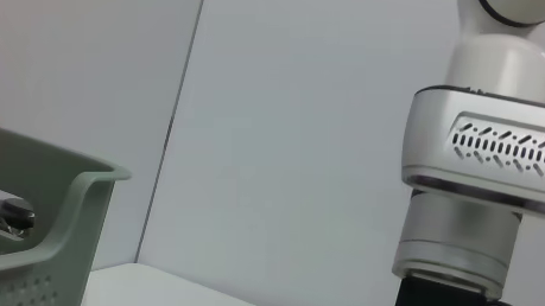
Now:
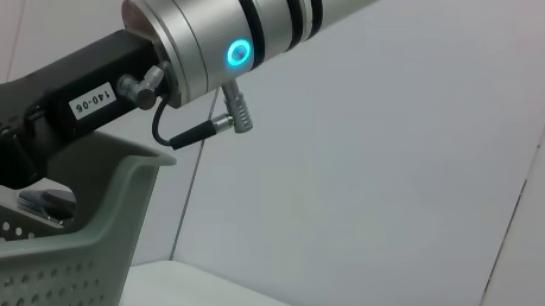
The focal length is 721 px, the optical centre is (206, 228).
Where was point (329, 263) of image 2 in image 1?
[291, 263]
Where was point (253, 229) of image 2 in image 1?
[216, 231]
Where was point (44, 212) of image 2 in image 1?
[4, 222]
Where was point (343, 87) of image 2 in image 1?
[301, 90]
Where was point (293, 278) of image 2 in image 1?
[256, 278]
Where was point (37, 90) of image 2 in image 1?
moved
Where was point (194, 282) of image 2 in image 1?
[158, 285]
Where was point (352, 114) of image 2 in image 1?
[310, 117]
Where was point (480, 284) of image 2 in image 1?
hidden
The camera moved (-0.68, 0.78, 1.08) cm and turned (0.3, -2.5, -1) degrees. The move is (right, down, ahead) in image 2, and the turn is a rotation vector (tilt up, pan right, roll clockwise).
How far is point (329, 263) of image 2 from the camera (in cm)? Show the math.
Match in image 1: (291, 263)
Lens distortion: small
Corrected for the turn = (291, 263) rotated by (-0.3, 2.5, 1) degrees = (322, 269)
Disparity in x = 322 - 329 = -7 px, too small to triangulate
Estimated depth ≈ 92.3 cm
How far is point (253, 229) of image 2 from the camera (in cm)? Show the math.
Match in image 1: (216, 231)
Lens distortion: small
Corrected for the turn = (216, 231) rotated by (-0.3, 2.5, 1) degrees = (247, 235)
Disparity in x = 247 - 253 = -6 px, too small to triangulate
Estimated depth ≈ 95.6 cm
